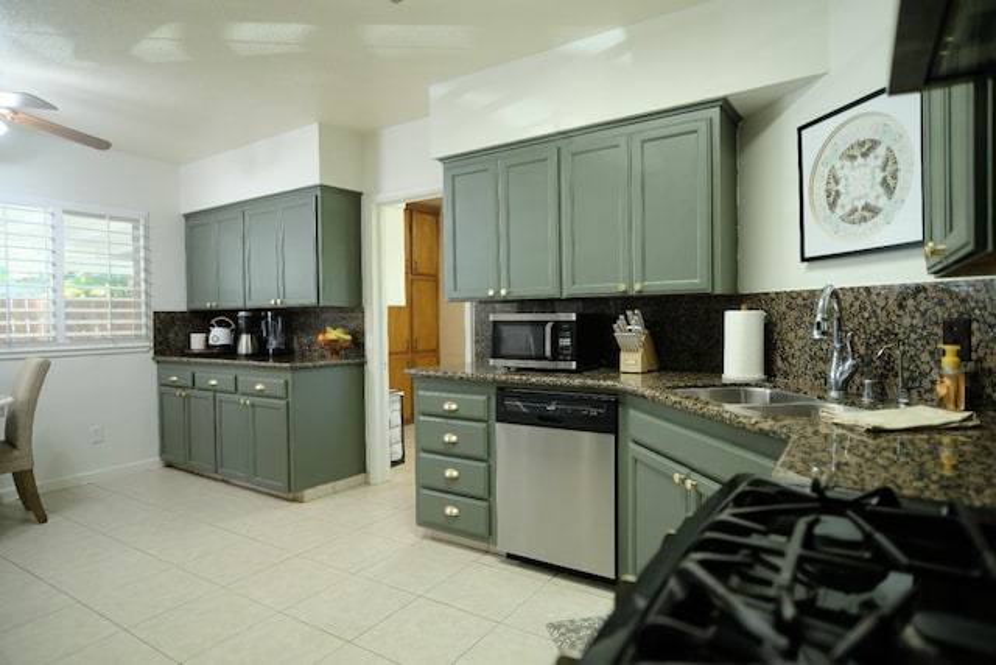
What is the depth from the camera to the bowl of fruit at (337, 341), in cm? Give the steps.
Edges: (325, 327), (346, 349)
Real size parallel to the image plane ≈ 22.9 cm
Size in pixels = √((346 - 325)² + (349 - 327)²) = 30 px
Focal length ≈ 550 px
Distance = focal length · real size / size in pixels = 550 · 22.9 / 30 = 419.8 cm
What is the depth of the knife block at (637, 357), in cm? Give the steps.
Edges: (647, 332), (647, 373)
Real size parallel to the image plane ≈ 20.4 cm
Size in pixels = 373 - 332 = 41 px
Distance = focal length · real size / size in pixels = 550 · 20.4 / 41 = 273.7 cm
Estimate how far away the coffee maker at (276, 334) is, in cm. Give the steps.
Edges: (271, 310), (276, 357)
Real size parallel to the image plane ≈ 39.3 cm
Size in pixels = √((276 - 271)² + (357 - 310)²) = 47 px
Distance = focal length · real size / size in pixels = 550 · 39.3 / 47 = 459.9 cm
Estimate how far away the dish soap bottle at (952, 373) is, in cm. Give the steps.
Edges: (951, 344), (950, 410)
Real size parallel to the image plane ≈ 19.0 cm
Size in pixels = √((951 - 950)² + (410 - 344)²) = 66 px
Distance = focal length · real size / size in pixels = 550 · 19.0 / 66 = 158.3 cm
